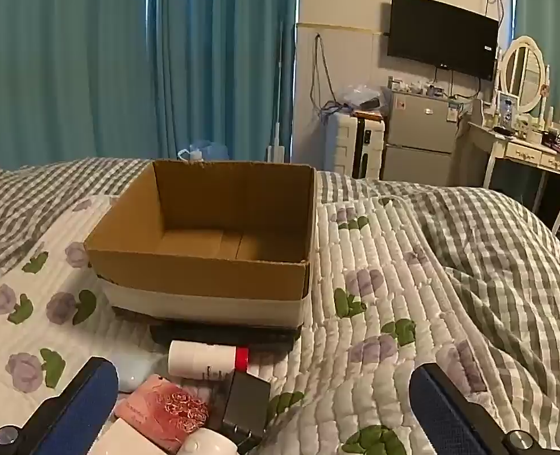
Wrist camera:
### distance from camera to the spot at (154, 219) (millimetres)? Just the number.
467

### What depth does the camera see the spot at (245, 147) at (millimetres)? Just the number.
2366

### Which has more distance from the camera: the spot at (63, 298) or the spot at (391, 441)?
spot at (63, 298)

